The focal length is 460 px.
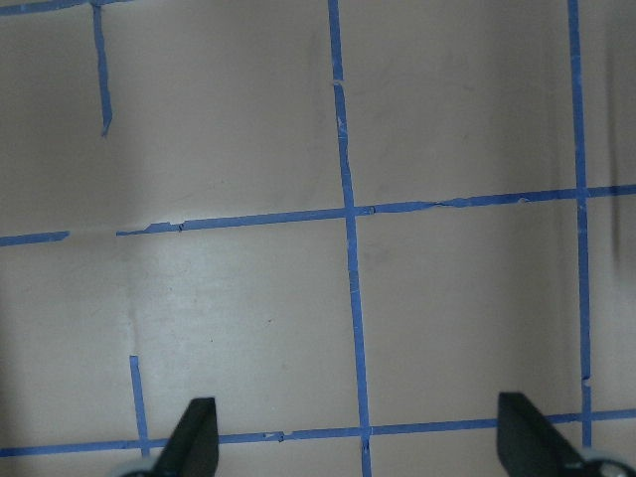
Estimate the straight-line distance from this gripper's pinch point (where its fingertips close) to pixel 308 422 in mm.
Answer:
371

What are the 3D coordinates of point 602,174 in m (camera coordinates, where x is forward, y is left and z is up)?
(0.467, -0.288, 0.067)

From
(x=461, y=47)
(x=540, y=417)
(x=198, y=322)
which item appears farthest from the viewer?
(x=198, y=322)

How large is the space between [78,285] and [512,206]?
1.526ft

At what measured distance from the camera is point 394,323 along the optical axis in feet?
1.605

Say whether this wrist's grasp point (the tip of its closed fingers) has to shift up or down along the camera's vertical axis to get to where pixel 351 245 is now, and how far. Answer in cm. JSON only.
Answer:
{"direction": "up", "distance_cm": 5.2}

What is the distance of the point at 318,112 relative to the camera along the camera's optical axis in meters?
0.469

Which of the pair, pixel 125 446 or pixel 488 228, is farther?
pixel 125 446

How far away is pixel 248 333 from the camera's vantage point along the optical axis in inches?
19.47

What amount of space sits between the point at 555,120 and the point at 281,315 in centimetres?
34.3

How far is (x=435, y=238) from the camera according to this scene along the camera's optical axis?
1.571 ft

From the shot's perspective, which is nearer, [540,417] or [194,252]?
[540,417]

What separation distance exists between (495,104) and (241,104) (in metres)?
0.256

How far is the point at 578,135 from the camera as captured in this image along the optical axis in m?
0.463

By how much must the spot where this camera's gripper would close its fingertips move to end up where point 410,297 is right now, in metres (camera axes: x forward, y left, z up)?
(0.325, -0.084, -0.003)

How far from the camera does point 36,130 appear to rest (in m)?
0.480

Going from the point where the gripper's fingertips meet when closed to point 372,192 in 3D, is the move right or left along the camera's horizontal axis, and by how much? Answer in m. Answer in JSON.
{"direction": "right", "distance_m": 0.042}

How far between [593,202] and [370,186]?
22.9 centimetres

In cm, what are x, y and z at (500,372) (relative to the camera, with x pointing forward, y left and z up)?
(49.1, -19.3, -14.1)

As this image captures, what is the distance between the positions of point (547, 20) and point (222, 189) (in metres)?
0.366

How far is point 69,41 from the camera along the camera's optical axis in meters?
0.469

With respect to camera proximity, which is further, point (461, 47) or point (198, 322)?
point (198, 322)

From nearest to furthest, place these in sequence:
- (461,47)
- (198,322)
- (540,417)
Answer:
(540,417) < (461,47) < (198,322)

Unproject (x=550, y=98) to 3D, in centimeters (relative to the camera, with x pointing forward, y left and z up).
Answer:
(46.1, -23.1, 14.1)

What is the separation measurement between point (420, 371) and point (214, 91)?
1.192 ft

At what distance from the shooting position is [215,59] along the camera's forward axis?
467 millimetres

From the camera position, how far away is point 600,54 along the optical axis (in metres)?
0.455
